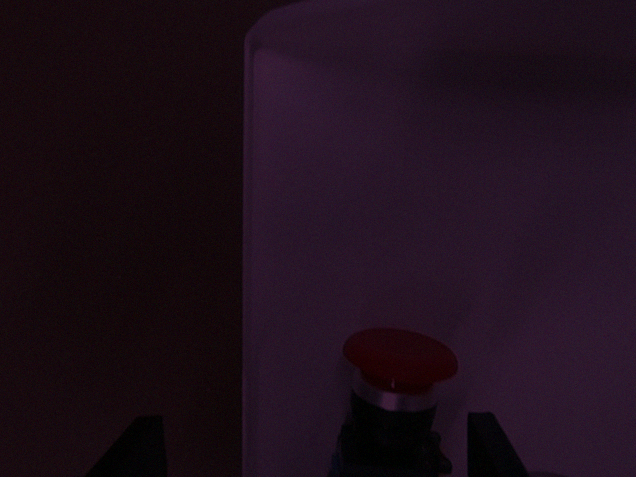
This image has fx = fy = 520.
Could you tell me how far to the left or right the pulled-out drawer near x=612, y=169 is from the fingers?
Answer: To line the gripper up with the pulled-out drawer near x=612, y=169, it needs to move 11.0 cm right.
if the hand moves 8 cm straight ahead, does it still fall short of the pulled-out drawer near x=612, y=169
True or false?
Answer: False.
